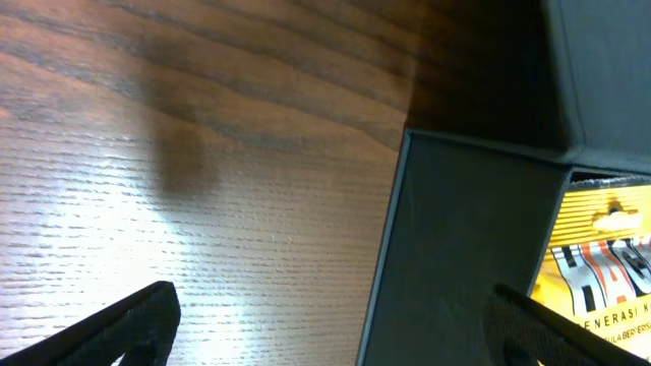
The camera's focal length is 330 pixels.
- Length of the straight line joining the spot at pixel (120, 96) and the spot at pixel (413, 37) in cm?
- 12.4 cm
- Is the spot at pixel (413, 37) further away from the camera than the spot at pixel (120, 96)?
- yes
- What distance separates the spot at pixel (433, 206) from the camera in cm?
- 14.4 cm
